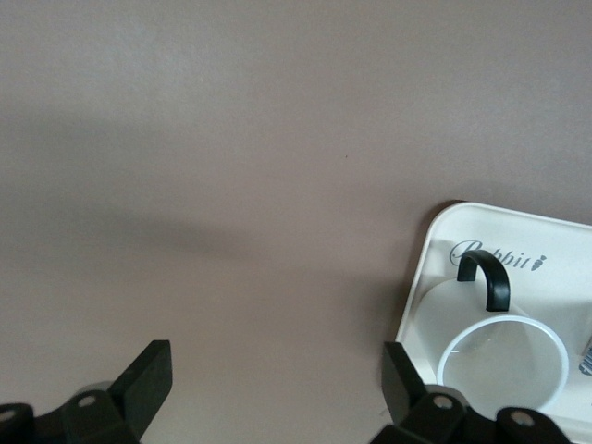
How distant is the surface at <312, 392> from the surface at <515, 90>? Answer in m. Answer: It comes to 0.345 m.
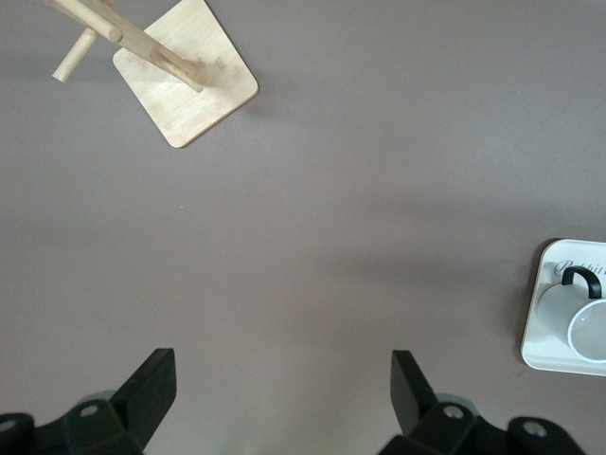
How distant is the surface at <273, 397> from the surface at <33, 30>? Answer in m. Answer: It comes to 0.687 m.
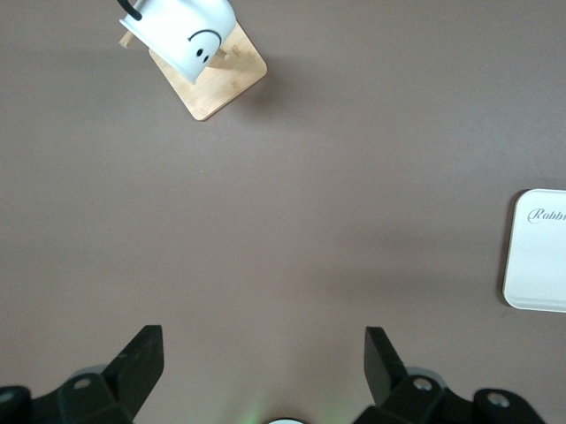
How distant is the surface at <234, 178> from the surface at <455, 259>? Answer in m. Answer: It comes to 0.434 m.
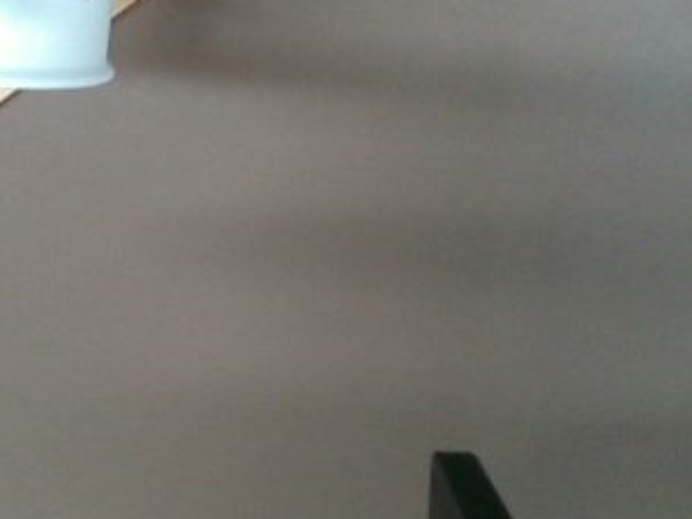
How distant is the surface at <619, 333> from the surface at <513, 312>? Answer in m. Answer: It comes to 0.068 m.
